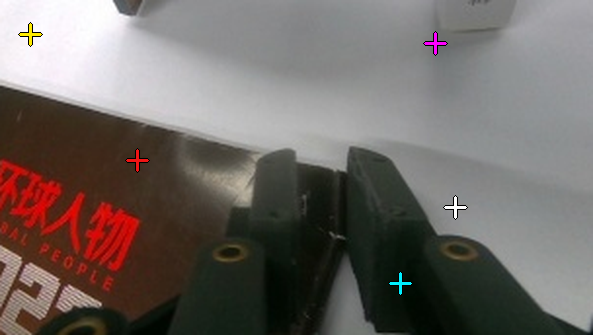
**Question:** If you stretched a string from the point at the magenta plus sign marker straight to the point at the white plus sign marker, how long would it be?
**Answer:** 4.7 cm

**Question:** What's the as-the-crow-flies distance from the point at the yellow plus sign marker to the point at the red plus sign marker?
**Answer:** 10.9 cm

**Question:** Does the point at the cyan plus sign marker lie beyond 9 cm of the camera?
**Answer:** No

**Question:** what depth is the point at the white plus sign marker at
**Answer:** 10.3 cm

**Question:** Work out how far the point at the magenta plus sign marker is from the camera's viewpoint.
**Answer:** 11.9 cm

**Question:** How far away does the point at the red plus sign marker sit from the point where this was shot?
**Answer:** 13.4 cm

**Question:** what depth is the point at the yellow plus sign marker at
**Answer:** 19.0 cm

